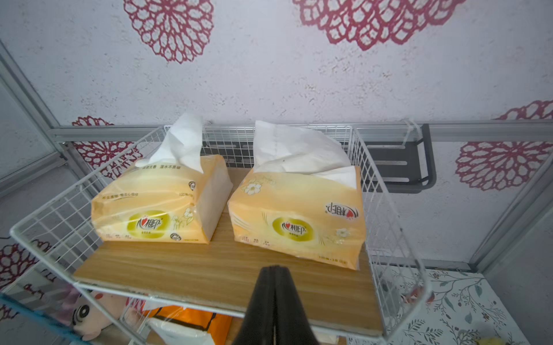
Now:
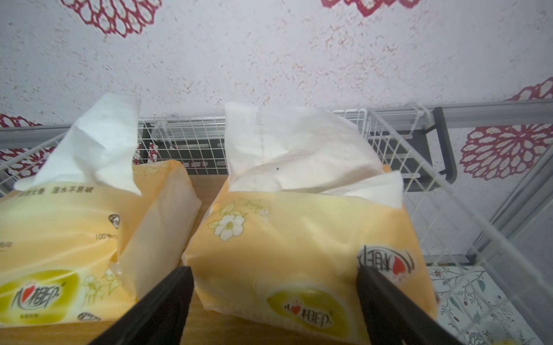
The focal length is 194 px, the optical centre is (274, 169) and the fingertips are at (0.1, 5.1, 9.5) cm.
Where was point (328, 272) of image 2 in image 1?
[307, 211]
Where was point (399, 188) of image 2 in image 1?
[353, 176]
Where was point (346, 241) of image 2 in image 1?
[319, 198]
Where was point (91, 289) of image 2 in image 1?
[177, 222]
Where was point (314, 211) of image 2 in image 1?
[301, 183]
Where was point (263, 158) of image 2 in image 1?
[276, 156]
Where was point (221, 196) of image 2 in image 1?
[249, 175]
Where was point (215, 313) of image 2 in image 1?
[242, 244]
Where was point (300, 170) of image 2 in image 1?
[297, 162]
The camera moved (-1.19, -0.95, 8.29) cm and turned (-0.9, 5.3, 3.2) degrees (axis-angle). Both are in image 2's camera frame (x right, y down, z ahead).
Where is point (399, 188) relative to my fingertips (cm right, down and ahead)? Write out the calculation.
Match in image 1: (353, 176)
Lens distortion: small
Corrected for the turn = (353, 176) rotated by (0.9, -5.3, -3.2) degrees = (333, 169)
Disparity in x = 333 - 399 = -66 px
Pixels from centre = 333 - 274 = 59 px
Depth = (focal length × move right - pixels from centre × move ahead) / disparity = (194 × (-1.19) - 59 × 8.29) / (-66) = (-230.86 - 489.11) / (-66) = -719.97 / (-66) = 10.9 cm
Right of the camera = (x - centre x) × depth / focal length = (399 - 274) × 10.9 / 194 = 7.0 cm
Down from the camera = (y - centre y) × depth / focal length = (188 - 169) × 10.9 / 194 = 1.1 cm
Offset = (right, down, depth) - fingertips = (7.0, 1.1, 10.9) - (0.1, 5.1, 9.5) = (6.9, -4.0, 1.4) cm
Would closing now pinch that exact spot? no
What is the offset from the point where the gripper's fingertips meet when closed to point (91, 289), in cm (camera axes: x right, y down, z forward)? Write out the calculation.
Match in image 1: (177, 222)
Lens distortion: small
Corrected for the turn = (177, 222) rotated by (0.9, -5.3, -3.2) degrees = (157, 228)
Disparity in x = 157 - 91 = 66 px
Pixels from centre = 157 - 274 = -117 px
Depth = (focal length × move right - pixels from centre × move ahead) / disparity = (194 × (-1.19) - (-117) × 8.29) / 66 = (-230.86 - (-969.93)) / 66 = 739.07 / 66 = 11.2 cm
Right of the camera ≈ -10.6 cm
Down from the camera ≈ 6.5 cm
Offset = (right, down, depth) - fingertips = (-10.6, 6.5, 11.2) - (0.1, 5.1, 9.5) = (-10.7, 1.4, 1.7) cm
Would closing now pinch that exact spot? no
